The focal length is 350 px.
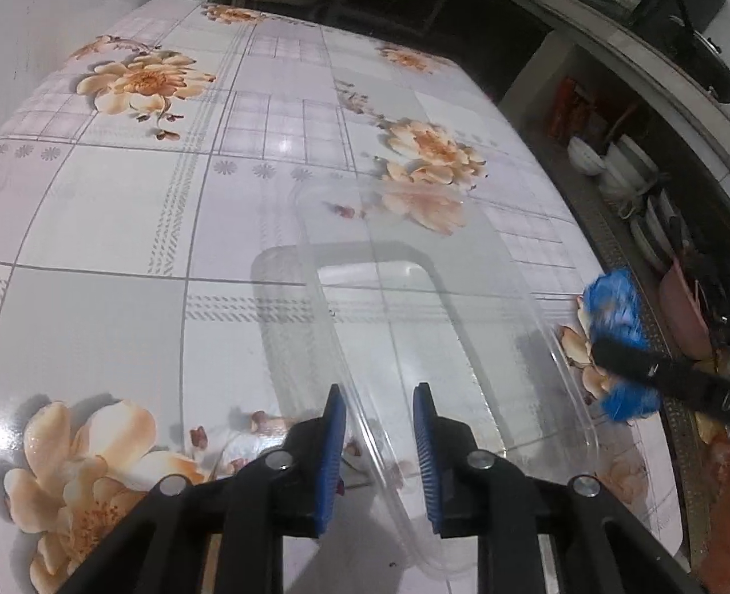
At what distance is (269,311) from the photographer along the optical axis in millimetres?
155

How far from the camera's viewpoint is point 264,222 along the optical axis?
0.181 meters

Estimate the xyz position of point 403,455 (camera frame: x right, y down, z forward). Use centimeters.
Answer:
(1.6, 6.8, 14.1)

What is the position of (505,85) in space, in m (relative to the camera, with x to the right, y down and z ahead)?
(0.470, -0.730, 0.978)

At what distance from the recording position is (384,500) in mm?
127

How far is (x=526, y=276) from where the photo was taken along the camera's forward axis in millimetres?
242

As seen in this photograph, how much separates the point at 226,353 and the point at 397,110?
0.943 ft

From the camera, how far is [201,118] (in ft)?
0.688

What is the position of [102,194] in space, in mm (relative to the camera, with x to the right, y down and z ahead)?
(-145, -57, 147)

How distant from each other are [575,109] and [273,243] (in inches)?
41.02

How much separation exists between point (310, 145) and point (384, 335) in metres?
0.150

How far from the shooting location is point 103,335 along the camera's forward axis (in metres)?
0.117

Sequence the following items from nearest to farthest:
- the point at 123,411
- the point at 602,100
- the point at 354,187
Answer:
the point at 123,411 < the point at 354,187 < the point at 602,100

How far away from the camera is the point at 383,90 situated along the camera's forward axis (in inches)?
13.15

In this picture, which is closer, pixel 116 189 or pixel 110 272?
pixel 110 272

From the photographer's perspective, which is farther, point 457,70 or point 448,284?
point 457,70

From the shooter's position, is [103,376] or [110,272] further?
[110,272]

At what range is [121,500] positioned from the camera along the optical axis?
3.50 inches

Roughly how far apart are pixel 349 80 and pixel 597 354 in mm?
337

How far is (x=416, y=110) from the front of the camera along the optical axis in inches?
13.07

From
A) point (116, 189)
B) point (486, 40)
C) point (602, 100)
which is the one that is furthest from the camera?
point (486, 40)

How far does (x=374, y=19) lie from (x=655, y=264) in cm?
120.1

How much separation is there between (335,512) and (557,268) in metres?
0.252
